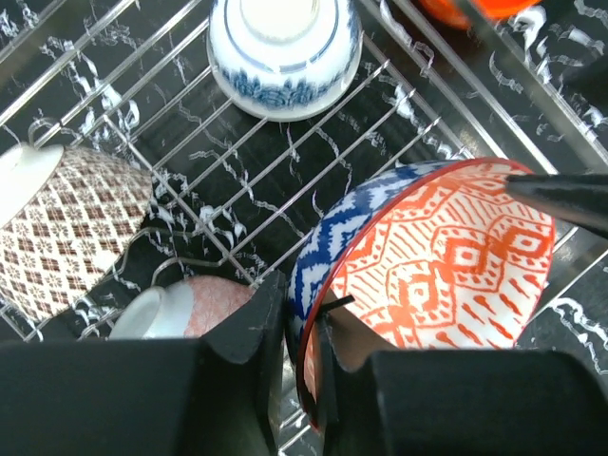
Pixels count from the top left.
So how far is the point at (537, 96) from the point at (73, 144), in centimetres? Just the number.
39.9
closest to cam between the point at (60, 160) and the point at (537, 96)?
point at (60, 160)
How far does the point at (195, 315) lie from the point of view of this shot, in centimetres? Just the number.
21.3
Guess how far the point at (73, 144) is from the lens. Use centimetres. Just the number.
31.7
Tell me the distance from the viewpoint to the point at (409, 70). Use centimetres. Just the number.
31.1
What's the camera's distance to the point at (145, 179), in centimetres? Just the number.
23.6
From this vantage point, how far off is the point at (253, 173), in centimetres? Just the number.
31.5
